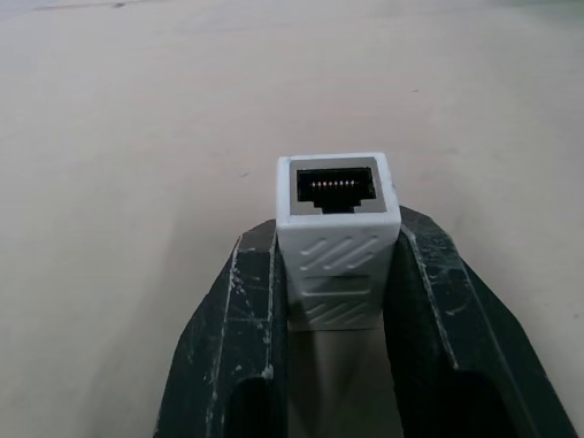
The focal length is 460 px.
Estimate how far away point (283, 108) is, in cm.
14.9
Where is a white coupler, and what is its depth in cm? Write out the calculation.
Position in the image: (338, 235)
Endpoints: (279, 243), (397, 239)
Span in pixels = sqrt((397 - 279)^2 + (243 - 239)^2) = 118 px
Real span ≈ 2.0 cm
Distance = focal length * real span / span in pixels = 460 * 2.0 / 118 = 7.8 cm
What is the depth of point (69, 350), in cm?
9.4
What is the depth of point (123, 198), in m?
0.124
